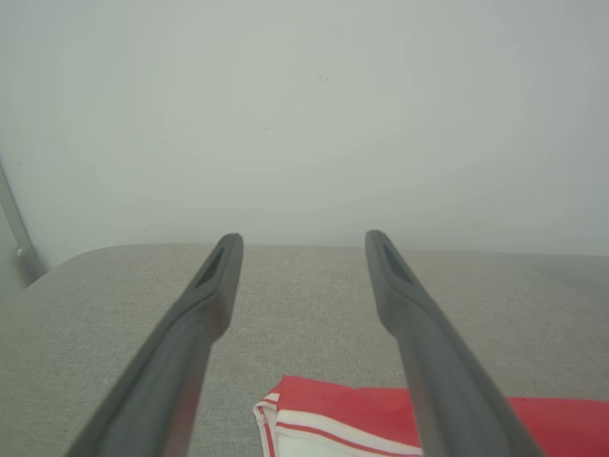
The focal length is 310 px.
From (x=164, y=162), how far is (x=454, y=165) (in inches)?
23.09

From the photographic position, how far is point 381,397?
0.256m

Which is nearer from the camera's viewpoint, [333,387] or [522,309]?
[333,387]

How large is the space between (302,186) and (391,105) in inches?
9.17

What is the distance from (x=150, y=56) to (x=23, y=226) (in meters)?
0.511

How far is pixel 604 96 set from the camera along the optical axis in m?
0.544

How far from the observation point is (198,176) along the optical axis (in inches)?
25.41

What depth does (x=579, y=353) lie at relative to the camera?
0.985 feet

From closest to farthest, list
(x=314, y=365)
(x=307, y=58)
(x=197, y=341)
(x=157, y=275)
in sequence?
(x=197, y=341)
(x=314, y=365)
(x=157, y=275)
(x=307, y=58)

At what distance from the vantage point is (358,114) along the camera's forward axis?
1.890 ft

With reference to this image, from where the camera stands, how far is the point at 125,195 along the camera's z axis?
2.204 ft

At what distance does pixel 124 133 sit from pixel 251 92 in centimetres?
26.4

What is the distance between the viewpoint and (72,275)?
440 mm

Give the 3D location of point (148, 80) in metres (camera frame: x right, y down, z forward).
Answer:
(-0.283, -0.268, 0.562)

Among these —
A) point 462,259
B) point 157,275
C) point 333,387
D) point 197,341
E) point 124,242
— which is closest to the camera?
point 197,341

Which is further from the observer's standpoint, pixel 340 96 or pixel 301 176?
pixel 301 176

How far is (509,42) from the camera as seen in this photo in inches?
20.17

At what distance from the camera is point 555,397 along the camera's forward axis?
259 millimetres

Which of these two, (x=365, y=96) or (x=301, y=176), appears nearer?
(x=365, y=96)

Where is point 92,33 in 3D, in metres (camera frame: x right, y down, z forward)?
(-0.369, -0.338, 0.529)

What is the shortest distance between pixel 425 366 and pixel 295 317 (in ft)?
0.974

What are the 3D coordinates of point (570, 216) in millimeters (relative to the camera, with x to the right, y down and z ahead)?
(598, -26, 660)

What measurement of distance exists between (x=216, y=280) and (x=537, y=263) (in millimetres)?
545
